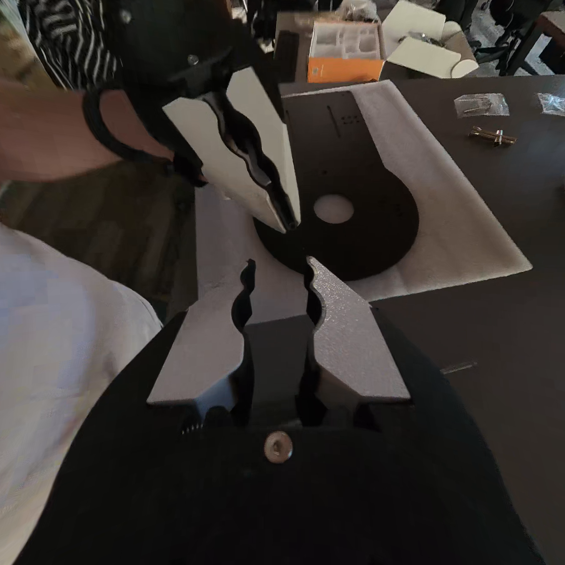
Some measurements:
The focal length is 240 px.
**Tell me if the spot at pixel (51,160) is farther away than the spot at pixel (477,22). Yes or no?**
no

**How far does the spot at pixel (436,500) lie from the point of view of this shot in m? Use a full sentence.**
The z-distance from the camera to the spot at pixel (436,500) is 0.043 m.

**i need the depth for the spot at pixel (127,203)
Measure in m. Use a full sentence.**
From the lens, the spot at pixel (127,203) is about 1.672 m away.

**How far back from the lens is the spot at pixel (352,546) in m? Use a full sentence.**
The estimated depth of the spot at pixel (352,546) from the camera is 0.038 m.

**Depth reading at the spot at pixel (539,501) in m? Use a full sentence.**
The image puts the spot at pixel (539,501) at a depth of 0.139 m.

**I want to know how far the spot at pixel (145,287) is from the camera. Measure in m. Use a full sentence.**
Looking through the camera, the spot at pixel (145,287) is about 1.371 m away.

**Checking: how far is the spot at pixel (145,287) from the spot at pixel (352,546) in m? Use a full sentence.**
The spot at pixel (352,546) lies at a distance from the spot at pixel (145,287) of about 1.556 m.

